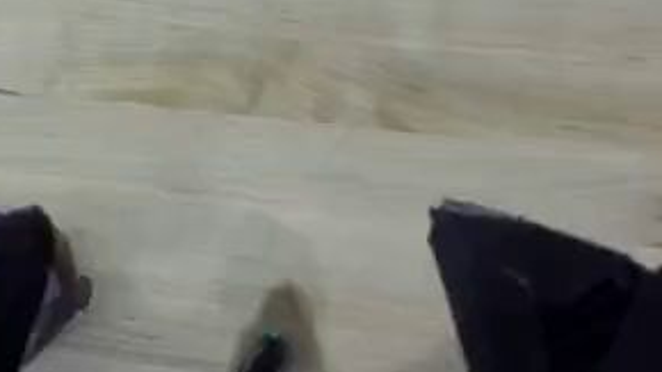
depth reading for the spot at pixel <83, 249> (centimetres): 43.2
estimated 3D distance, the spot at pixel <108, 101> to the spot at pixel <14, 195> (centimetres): 7.2
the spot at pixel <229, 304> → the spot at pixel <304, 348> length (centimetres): 4.4
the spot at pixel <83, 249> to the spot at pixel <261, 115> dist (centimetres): 11.9
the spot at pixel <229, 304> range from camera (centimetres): 42.2
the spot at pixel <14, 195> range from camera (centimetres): 44.1
